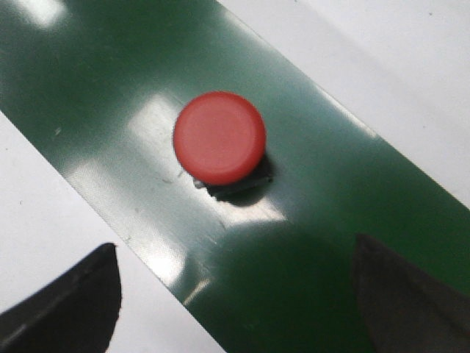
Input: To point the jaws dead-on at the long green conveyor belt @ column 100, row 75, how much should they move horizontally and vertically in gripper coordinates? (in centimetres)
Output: 8.4 centimetres to the left and 4.6 centimetres up
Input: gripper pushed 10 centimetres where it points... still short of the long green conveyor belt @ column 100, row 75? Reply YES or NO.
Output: YES
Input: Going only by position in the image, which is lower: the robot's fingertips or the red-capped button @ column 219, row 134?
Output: the robot's fingertips
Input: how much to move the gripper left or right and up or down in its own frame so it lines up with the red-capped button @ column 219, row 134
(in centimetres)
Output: 0.7 centimetres to the left and 3.6 centimetres up
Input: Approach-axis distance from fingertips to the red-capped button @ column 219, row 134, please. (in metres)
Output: 0.033 metres
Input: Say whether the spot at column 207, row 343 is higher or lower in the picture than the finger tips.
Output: lower
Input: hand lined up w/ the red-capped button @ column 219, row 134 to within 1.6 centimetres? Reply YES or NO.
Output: NO
